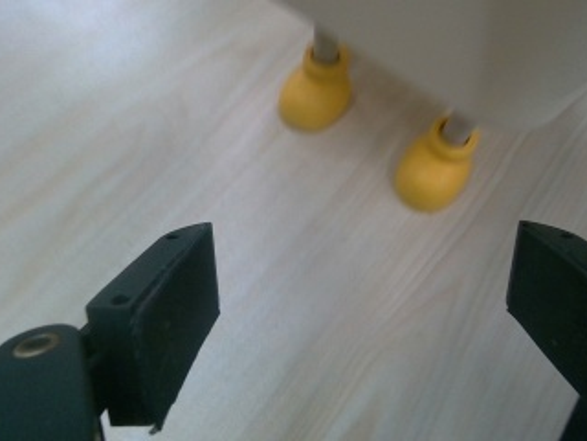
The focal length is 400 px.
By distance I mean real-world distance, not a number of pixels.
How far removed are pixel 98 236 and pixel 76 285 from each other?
0.03 meters

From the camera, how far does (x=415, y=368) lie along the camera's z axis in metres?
0.18

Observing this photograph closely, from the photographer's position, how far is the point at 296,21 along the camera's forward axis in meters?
0.25

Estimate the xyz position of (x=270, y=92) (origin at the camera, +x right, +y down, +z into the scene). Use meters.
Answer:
(-0.013, -0.074, 0.231)

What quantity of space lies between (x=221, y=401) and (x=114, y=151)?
13.8 cm

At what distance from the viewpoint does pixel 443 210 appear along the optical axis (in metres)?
0.20

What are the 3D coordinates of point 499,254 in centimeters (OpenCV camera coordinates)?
(10.5, 1.7, 19.3)

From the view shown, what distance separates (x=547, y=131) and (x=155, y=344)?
23.9cm

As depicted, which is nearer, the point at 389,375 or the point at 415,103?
the point at 389,375

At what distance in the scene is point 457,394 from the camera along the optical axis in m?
0.17

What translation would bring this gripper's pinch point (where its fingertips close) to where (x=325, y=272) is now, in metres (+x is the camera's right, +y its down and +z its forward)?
(-0.003, 0.018, 0.079)

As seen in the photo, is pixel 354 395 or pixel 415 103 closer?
pixel 354 395

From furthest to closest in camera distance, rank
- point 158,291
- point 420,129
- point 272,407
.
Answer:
1. point 420,129
2. point 272,407
3. point 158,291

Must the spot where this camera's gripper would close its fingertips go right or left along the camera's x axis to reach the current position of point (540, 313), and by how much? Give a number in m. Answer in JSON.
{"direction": "right", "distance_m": 0.034}

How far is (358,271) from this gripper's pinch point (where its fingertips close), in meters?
0.08

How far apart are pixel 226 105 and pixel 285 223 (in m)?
0.08

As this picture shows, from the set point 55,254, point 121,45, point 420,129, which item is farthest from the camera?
point 121,45

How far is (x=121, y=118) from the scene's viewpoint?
8.89 inches

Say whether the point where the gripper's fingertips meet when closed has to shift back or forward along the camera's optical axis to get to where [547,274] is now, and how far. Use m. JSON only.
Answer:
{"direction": "back", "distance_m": 0.033}

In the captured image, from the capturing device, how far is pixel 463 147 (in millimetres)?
181

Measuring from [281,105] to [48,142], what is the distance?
0.12 m

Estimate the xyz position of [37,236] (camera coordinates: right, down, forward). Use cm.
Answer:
(-12.2, 0.7, 20.0)

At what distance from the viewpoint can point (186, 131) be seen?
222mm

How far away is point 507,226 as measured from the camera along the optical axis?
0.652 ft

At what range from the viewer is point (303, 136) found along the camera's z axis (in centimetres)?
22.0

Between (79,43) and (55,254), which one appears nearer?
(55,254)

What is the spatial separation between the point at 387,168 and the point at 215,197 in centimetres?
9.2
